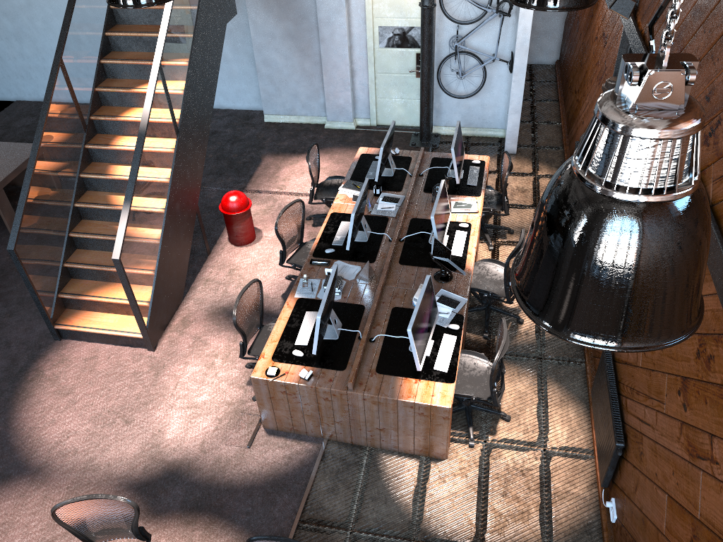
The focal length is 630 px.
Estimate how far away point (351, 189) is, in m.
7.604
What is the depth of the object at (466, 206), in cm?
722.9
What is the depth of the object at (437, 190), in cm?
727.2
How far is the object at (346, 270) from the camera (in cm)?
648.1
